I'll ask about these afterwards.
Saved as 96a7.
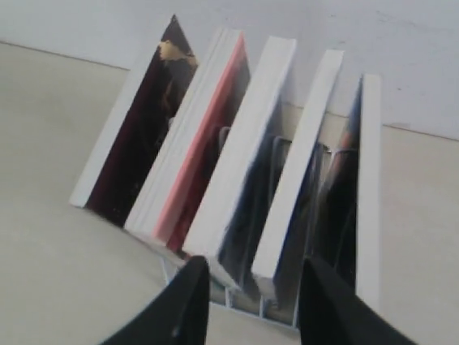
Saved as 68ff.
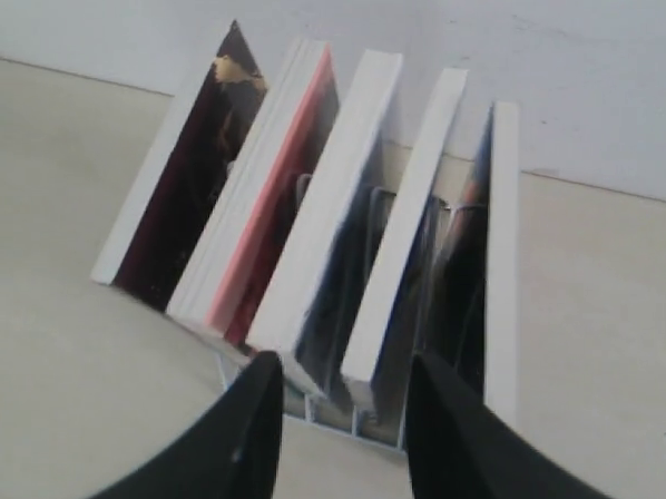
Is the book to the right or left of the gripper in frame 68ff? Left
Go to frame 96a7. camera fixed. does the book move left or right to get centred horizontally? Right
